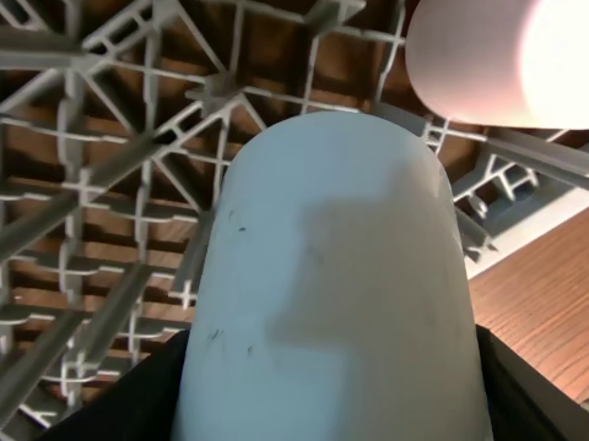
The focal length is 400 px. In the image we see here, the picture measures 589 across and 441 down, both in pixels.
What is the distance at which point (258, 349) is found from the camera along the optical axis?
2.72 inches

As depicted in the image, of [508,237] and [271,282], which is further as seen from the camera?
[508,237]

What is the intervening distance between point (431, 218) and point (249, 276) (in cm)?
4.1

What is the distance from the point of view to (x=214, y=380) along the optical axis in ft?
0.233

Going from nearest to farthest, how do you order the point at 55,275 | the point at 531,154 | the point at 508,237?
the point at 531,154 < the point at 508,237 < the point at 55,275

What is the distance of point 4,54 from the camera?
14.8 cm

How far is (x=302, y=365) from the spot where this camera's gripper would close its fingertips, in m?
0.031

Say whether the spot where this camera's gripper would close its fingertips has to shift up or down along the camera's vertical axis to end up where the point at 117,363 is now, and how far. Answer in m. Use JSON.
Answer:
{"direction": "down", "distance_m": 0.059}

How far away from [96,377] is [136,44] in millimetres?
211

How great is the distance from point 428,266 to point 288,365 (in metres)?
0.034

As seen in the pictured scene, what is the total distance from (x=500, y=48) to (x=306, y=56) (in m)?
0.114

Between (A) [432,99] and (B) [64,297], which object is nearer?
(A) [432,99]

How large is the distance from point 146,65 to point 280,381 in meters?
0.187

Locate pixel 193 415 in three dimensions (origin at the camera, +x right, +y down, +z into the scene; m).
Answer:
(-0.018, 0.034, 0.071)

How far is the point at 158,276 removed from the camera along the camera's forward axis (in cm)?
24.7

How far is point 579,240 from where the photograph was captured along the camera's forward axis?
255 millimetres

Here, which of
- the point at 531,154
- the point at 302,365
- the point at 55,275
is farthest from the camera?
the point at 55,275

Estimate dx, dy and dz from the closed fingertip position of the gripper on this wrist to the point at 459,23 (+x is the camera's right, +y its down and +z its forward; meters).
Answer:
(0.053, -0.105, 0.043)

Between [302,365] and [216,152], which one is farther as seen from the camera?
[216,152]

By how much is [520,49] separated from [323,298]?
91mm

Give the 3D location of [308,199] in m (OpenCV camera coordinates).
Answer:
(0.003, -0.004, 0.083)

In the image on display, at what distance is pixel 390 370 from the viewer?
0.066 meters

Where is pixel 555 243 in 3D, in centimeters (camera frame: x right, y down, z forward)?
(17.6, 1.5, 25.6)

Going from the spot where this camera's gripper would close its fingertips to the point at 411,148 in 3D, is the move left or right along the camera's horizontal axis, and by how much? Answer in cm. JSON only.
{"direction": "right", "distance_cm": 2.2}

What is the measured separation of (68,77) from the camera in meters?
0.200

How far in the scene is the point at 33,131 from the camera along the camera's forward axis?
0.218 m

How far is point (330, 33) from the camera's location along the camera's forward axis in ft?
0.673
